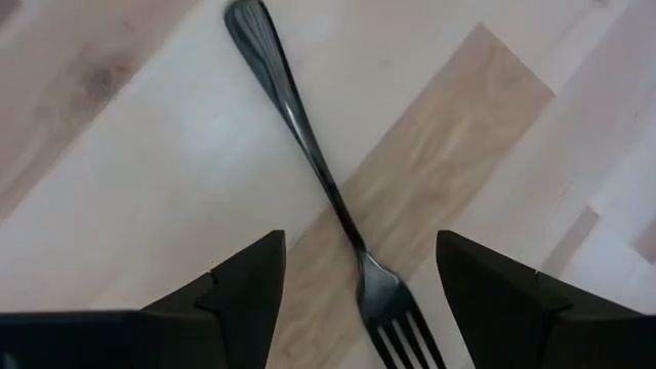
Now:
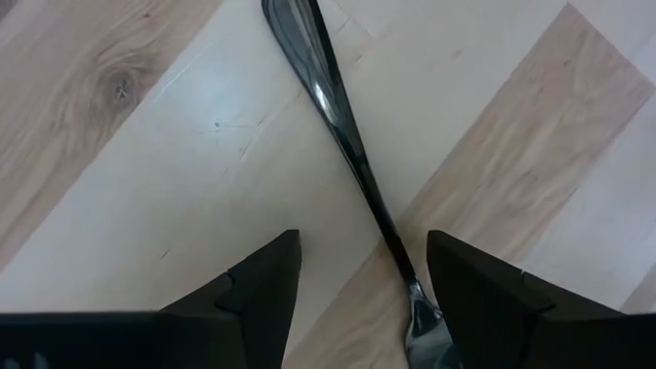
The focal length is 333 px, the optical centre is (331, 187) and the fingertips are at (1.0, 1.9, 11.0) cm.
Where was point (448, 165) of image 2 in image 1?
[377, 153]
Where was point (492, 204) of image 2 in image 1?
[415, 188]
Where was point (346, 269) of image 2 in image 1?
[296, 231]
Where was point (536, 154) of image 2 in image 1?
[453, 147]
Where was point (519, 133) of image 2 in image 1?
[437, 129]
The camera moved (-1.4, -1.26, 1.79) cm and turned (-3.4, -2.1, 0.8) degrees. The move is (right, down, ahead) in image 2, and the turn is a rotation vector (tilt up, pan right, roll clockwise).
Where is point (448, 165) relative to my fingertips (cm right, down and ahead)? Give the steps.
Match in image 1: (377, 153)
Lens distortion: small
With the camera's turn undone = (377, 153) rotated by (3.4, 2.1, -0.8) degrees = (389, 132)
Shift in x = 389 - 448 = -59 px
Pixels from centre = 389 - 331 = 58 px
Depth = (focal length * move right - pixels from centre * move ahead) / shift = (333 * (-1.4) - 58 * 1.79) / (-59) = (-466.2 - 103.82) / (-59) = -570.02 / (-59) = 9.7 cm
Right of the camera = (x - centre x) * depth / focal length = (448 - 331) * 9.7 / 333 = 3.4 cm
Down from the camera = (y - centre y) * depth / focal length = (165 - 187) * 9.7 / 333 = -0.6 cm
Offset = (right, down, depth) - fingertips = (3.4, -0.6, 9.7) - (1.0, 1.9, 11.0) = (2.4, -2.5, -1.3) cm
Between the fingers? no
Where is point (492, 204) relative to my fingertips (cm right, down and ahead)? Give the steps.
Match in image 1: (415, 188)
Lens distortion: small
With the camera's turn undone = (415, 188) rotated by (3.4, 2.1, -0.8) degrees = (428, 167)
Shift in x = 428 - 492 = -64 px
Pixels from centre = 428 - 331 = 97 px
Depth = (focal length * move right - pixels from centre * move ahead) / shift = (333 * (-1.4) - 97 * 1.79) / (-64) = (-466.2 - 173.63) / (-64) = -639.83 / (-64) = 10.0 cm
Right of the camera = (x - centre x) * depth / focal length = (492 - 331) * 10.0 / 333 = 4.8 cm
Down from the camera = (y - centre y) * depth / focal length = (204 - 187) * 10.0 / 333 = 0.5 cm
Offset = (right, down, depth) - fingertips = (4.8, 0.5, 10.0) - (1.0, 1.9, 11.0) = (3.8, -1.4, -1.0) cm
Between the fingers? maybe
